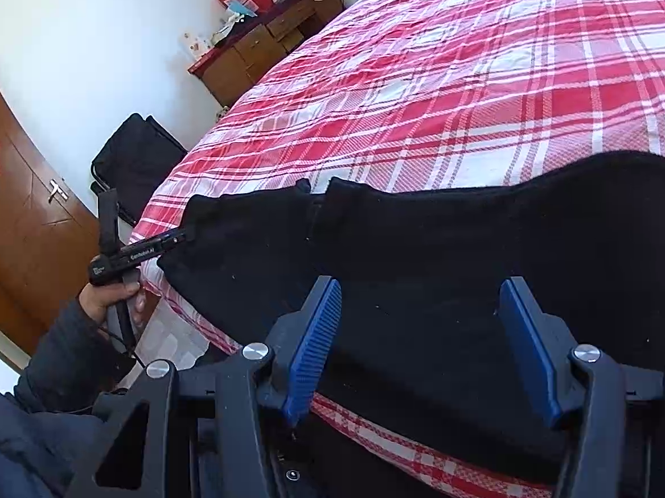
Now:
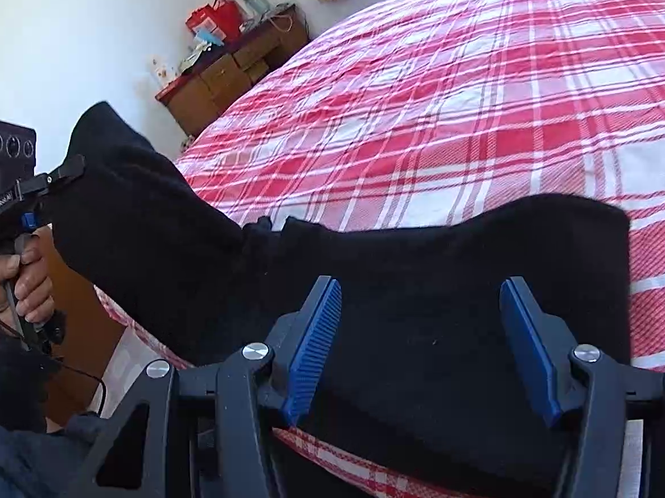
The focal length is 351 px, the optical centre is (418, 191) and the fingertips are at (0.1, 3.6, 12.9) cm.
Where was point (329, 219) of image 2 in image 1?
[375, 180]
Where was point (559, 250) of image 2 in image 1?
[635, 213]
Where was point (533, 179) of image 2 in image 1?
[595, 139]
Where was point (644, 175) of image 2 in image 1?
out of view
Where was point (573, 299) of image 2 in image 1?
[650, 267]
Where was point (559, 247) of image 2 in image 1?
[635, 209]
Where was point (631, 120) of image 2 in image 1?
out of view
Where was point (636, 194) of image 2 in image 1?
out of view
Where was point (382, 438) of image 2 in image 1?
[427, 418]
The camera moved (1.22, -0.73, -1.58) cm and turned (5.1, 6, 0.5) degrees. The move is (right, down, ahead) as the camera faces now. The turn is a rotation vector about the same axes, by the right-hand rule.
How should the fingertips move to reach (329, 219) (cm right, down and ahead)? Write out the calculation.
In image 1: (375, 180)
Lens distortion: small
With the camera's turn undone = (375, 180) rotated by (-5.1, -6, -0.5) degrees = (337, 212)
Disparity in x = 337 - 329 = 8 px, too small to triangulate
Depth: about 32.2 cm
Right of the camera: about -8.4 cm
Down from the camera: about 2.7 cm
From the fingertips = (right, down, depth) - fingertips = (-8.4, 2.7, 32.2) - (0.1, 3.6, 12.9) = (-8.5, -0.9, 19.3) cm
Would closing now pinch that exact spot? no
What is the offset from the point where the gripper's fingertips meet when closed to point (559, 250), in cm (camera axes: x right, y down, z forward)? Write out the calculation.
In image 1: (635, 213)
Lens distortion: too large to triangulate
Depth: about 14.6 cm
Right of the camera: about 6.3 cm
Down from the camera: about 2.7 cm
From the fingertips = (right, down, depth) - fingertips = (6.3, 2.7, 14.6) - (0.1, 3.6, 12.9) = (6.2, -0.9, 1.7) cm
Would closing now pinch that exact spot? no
